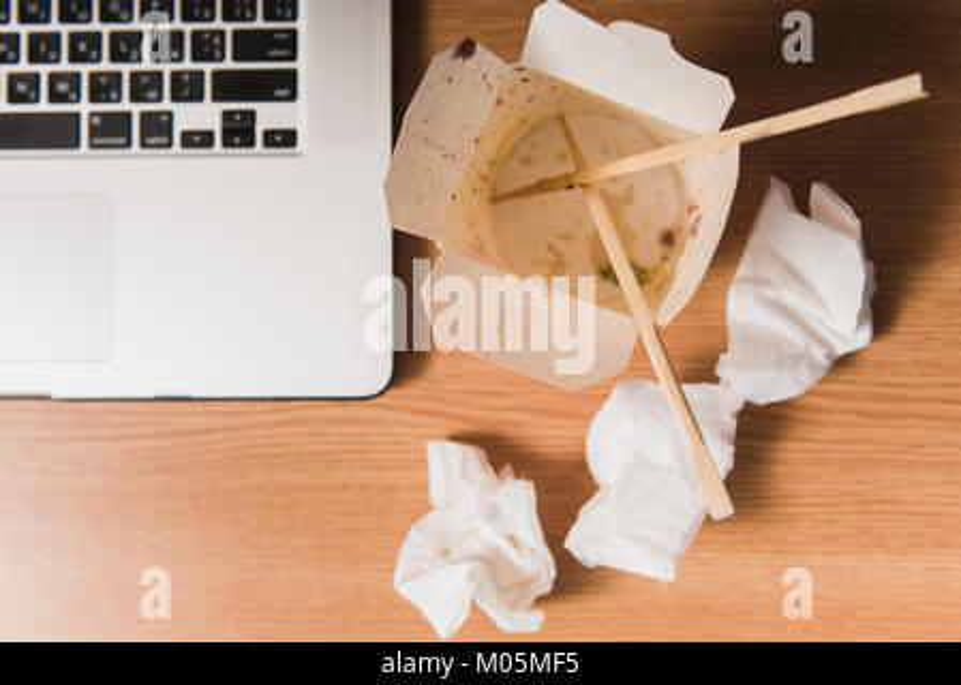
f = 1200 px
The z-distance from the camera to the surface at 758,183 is 63.0 centimetres.
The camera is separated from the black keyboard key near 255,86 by 59.5 centimetres.
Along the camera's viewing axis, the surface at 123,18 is 60.0 centimetres out.
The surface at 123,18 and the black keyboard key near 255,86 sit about 7.7 centimetres from each other.
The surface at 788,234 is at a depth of 61.1 centimetres.
